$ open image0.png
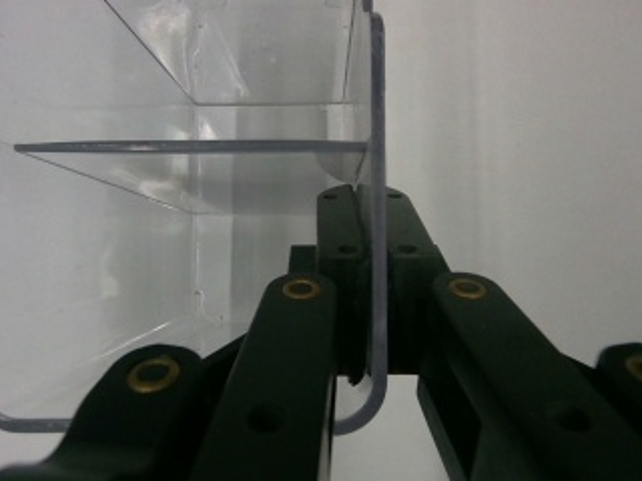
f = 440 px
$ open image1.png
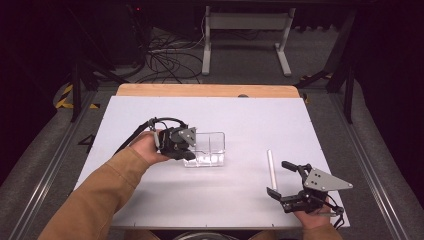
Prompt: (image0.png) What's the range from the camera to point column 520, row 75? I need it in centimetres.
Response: About 18.7 cm.

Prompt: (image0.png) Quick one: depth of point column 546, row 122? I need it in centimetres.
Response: I'd estimate 18.5 cm.

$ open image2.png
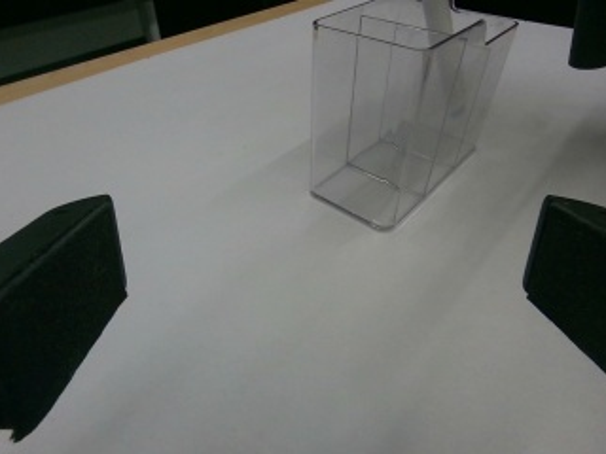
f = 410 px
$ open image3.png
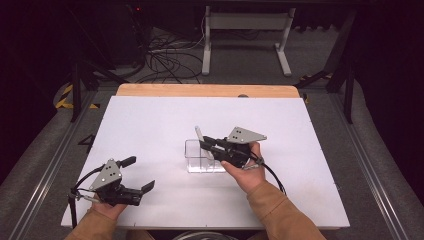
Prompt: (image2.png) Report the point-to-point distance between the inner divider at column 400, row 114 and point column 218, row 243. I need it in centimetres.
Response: Around 11.8 cm.

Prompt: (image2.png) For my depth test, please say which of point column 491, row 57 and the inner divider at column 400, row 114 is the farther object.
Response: It would be point column 491, row 57.

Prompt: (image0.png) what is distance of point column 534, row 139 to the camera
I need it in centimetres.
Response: Roughly 18.5 cm.

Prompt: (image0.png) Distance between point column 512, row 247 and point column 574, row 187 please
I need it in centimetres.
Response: It comes to 3.7 cm.

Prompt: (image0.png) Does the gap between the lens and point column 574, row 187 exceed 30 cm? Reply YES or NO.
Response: NO

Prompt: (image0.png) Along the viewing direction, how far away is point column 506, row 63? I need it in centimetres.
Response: About 18.8 cm from the camera.

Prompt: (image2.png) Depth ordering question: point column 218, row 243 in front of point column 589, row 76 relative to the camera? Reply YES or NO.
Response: YES

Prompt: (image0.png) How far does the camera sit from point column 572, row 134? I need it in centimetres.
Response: Maybe 18.3 cm.

